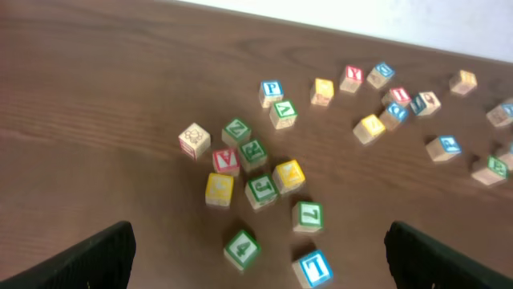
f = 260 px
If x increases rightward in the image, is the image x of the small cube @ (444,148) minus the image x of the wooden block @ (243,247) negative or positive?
positive
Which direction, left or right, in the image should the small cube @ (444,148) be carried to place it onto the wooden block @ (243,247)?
left
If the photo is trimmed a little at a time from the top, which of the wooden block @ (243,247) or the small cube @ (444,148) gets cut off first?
the small cube
